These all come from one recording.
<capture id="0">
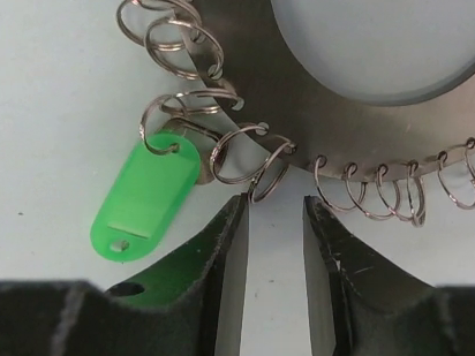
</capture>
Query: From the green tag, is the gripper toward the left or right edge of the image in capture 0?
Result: Right
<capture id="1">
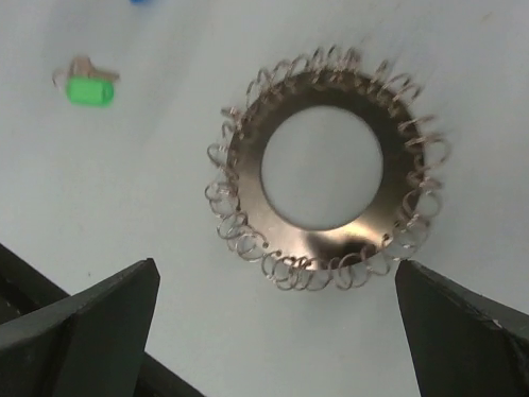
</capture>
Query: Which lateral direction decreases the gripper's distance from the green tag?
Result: Left
